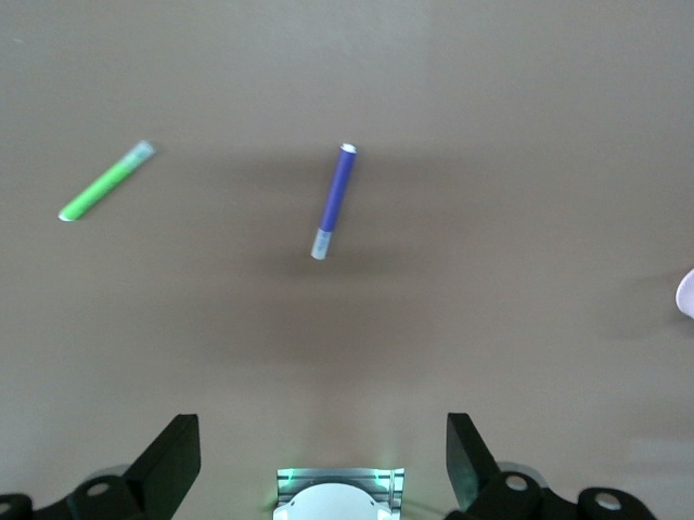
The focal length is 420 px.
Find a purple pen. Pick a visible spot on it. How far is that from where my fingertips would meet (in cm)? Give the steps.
Where the fingertips would meet: pixel (323, 423), depth ≈ 16.4 cm
Purple pen: pixel (348, 151), depth ≈ 43.1 cm
Ahead = object depth - fingertip depth = 43.1 - 16.4 = 26.7 cm
Right of the fingertips ≈ 0.9 cm
Down from the fingertips ≈ -17.9 cm
Distance = √(ahead² + right² + down²) = √(26.7² + 0.9² + (-17.9)²) = 32.2 cm
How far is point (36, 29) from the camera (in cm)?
38.7
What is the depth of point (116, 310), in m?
0.512
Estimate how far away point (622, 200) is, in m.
0.469
